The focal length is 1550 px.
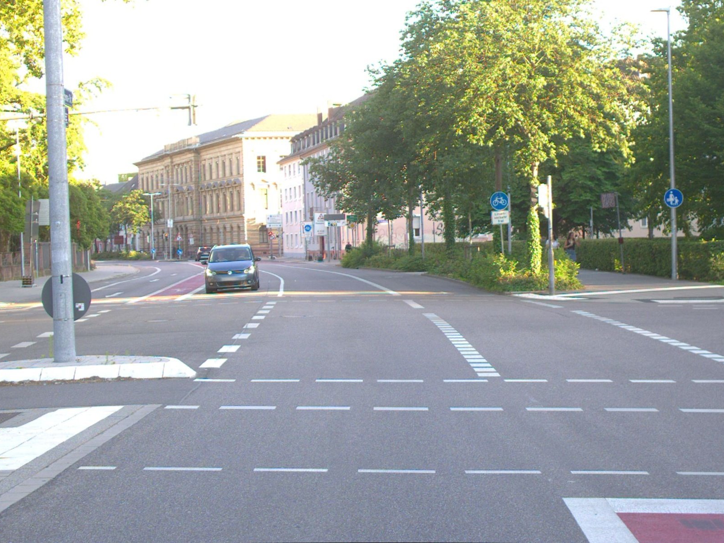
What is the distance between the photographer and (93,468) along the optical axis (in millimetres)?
10362

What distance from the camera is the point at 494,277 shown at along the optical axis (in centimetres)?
5284

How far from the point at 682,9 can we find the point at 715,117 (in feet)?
12.4

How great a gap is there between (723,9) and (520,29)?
16.2 metres

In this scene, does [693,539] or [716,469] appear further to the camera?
[716,469]

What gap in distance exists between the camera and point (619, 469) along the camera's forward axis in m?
10.5

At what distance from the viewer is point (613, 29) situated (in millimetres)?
46208

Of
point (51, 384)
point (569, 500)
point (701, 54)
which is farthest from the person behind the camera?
point (701, 54)

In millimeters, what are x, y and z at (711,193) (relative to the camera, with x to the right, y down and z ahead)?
(13106, -2897, 58070)

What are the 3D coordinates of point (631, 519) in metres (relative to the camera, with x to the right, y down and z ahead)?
(1.50, 1.37, 8.63)

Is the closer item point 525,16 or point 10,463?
point 10,463

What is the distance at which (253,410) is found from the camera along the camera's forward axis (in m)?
14.1

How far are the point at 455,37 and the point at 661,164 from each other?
9438mm

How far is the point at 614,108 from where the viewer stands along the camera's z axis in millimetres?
46705

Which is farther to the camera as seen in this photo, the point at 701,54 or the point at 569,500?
the point at 701,54

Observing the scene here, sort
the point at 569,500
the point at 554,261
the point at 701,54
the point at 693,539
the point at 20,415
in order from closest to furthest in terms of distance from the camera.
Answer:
the point at 693,539 → the point at 569,500 → the point at 20,415 → the point at 554,261 → the point at 701,54

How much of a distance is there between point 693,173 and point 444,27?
380 inches

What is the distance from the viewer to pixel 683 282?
47003 millimetres

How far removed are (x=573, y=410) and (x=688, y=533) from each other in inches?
238

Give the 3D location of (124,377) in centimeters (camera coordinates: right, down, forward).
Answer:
(-268, 119, 1755)

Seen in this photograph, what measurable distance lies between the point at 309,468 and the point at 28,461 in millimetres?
1961

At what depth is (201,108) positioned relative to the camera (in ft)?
144

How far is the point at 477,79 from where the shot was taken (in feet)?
144
